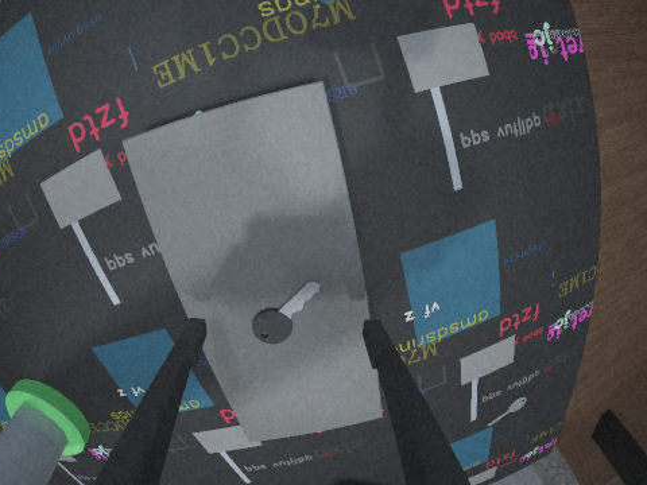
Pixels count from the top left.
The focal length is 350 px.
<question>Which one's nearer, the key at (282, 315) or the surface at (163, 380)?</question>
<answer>The surface at (163, 380)</answer>
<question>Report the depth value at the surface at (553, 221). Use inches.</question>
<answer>8.4 inches</answer>
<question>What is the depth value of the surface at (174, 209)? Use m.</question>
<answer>0.152 meters</answer>
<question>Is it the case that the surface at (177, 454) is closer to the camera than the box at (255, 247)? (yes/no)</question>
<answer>No</answer>
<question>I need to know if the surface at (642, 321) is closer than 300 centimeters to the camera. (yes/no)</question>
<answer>Yes</answer>
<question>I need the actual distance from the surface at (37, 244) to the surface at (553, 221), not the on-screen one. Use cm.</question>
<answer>35.8 centimeters</answer>
